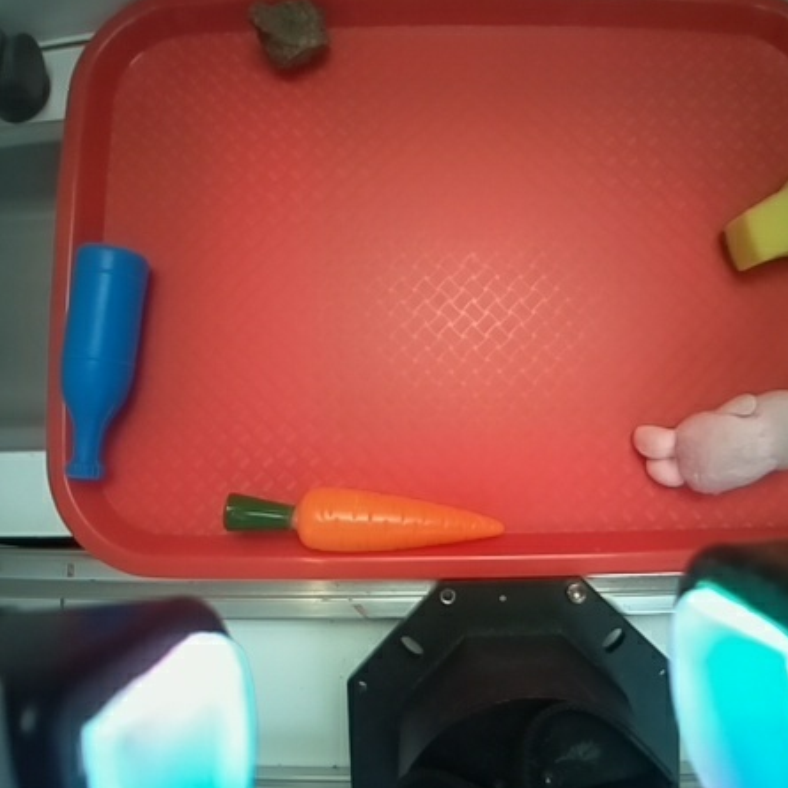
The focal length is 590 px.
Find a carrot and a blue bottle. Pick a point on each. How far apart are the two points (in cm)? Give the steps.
Carrot: pixel (370, 517), depth ≈ 26.4 cm
Blue bottle: pixel (100, 346), depth ≈ 25.8 cm
Gap in the image plane ≈ 14.6 cm
Depth gap = 26.4 − 25.8 = 0.6 cm
Straight-line distance = √(gap in the image plane² + depth gap²) = √(14.6² + 0.6²) = 14.6 cm
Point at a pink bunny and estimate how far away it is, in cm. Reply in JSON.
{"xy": [744, 441], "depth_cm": 25.2}
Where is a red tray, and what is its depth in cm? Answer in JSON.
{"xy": [463, 64], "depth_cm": 29.5}
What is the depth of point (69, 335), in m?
0.258
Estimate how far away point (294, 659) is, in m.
0.278
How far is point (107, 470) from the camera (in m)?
0.277
